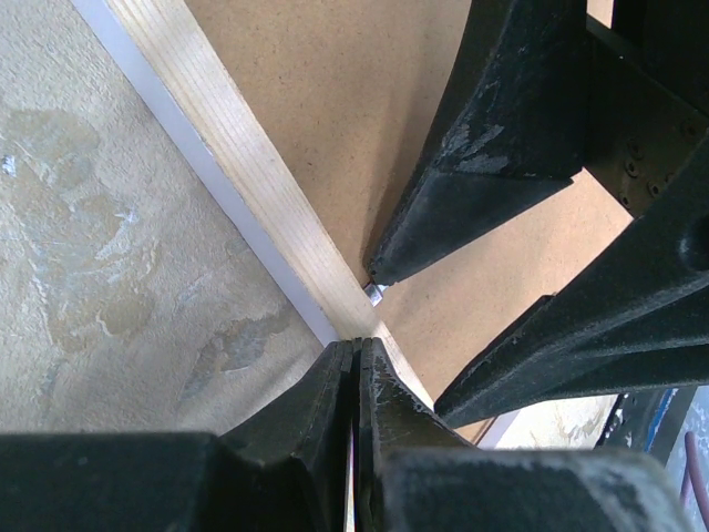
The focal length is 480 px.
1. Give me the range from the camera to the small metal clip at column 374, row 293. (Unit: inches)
6.4
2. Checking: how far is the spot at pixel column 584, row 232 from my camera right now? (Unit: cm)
23.5
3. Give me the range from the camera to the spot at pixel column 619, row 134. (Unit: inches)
4.9
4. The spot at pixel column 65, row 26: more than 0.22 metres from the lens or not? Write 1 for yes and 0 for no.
0
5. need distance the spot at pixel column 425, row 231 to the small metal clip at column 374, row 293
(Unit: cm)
2.8
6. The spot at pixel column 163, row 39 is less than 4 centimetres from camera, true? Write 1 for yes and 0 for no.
0
